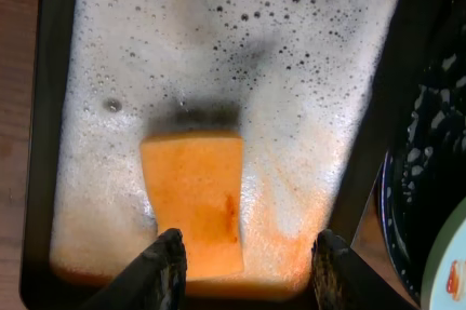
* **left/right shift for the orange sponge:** left 1.2 inches
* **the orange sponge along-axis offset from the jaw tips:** 3.5 inches
